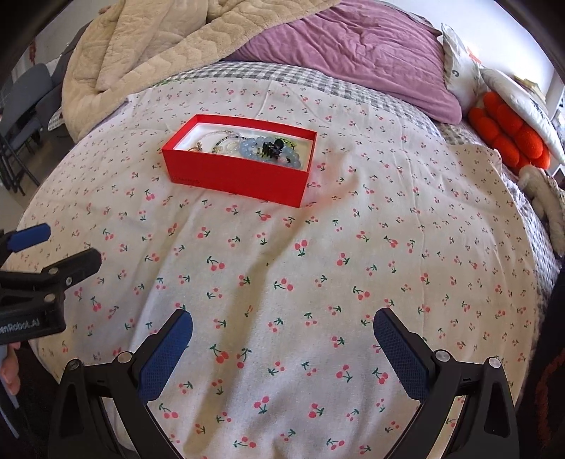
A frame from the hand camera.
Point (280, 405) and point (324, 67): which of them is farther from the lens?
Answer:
Point (324, 67)
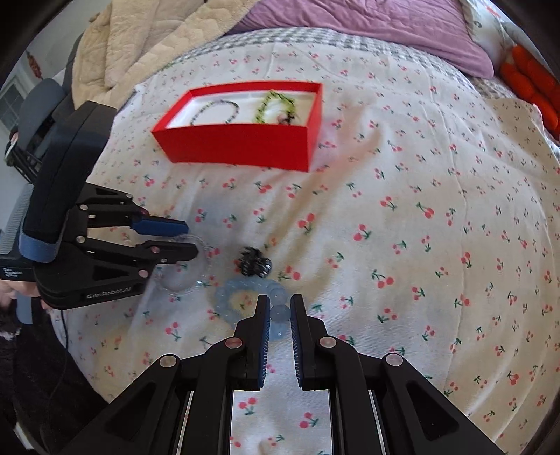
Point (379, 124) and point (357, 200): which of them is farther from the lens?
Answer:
Point (379, 124)
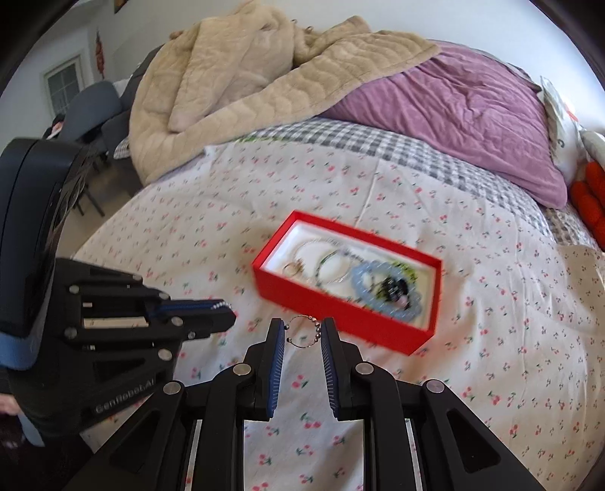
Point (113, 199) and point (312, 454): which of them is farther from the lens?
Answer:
Point (113, 199)
